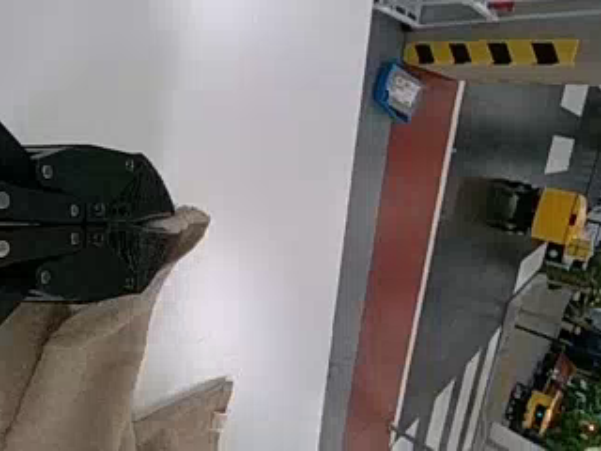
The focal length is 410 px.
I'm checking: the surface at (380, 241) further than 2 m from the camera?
Yep

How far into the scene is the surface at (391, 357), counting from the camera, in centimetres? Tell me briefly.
In this image, the depth of the surface at (391, 357) is roughly 308.2 cm.

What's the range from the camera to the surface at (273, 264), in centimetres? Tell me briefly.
From where the picture was taken, the surface at (273, 264) is about 54.0 cm away.

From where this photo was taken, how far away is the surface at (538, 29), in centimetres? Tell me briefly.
The z-distance from the camera to the surface at (538, 29) is 173.7 cm.

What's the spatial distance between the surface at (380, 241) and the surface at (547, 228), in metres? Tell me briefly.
Taking depth into account, the surface at (380, 241) and the surface at (547, 228) are 2.643 m apart.

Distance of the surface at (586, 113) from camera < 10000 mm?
Yep

